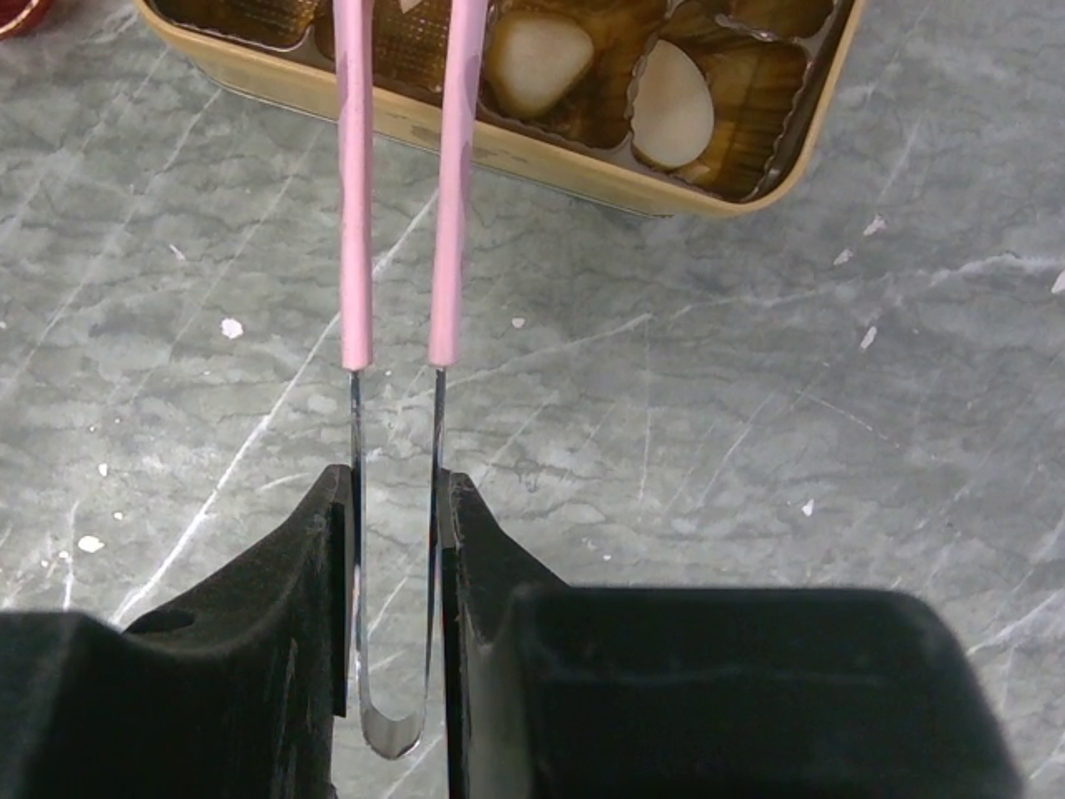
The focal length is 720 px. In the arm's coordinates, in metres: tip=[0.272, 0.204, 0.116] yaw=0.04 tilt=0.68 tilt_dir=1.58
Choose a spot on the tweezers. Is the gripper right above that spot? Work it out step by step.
Tweezers: pixel (358, 117)
Going straight down, the gripper lands at: (409, 391)
Offset right in the image ≈ -0.007 m
Offset up in the image ≈ 0.072 m
Image right, in the arm's axes = (cos(yaw), sin(yaw)) = (cos(0.04), sin(0.04)) = (0.999, 0.040)
Image up, in the arm's axes = (-sin(yaw), cos(yaw)) = (-0.040, 0.999)
Move = offset right × image right + offset up × image up = -0.007 × (0.999, 0.040) + 0.072 × (-0.040, 0.999) = (-0.010, 0.072) m
New position = tip + move = (0.272, 0.204) + (-0.010, 0.072) = (0.262, 0.276) m
Length of the move = √((-0.010)² + 0.072²) = 0.073 m
Lined up (within 0.02 m)? 0.073 ≥ 0.02, so no
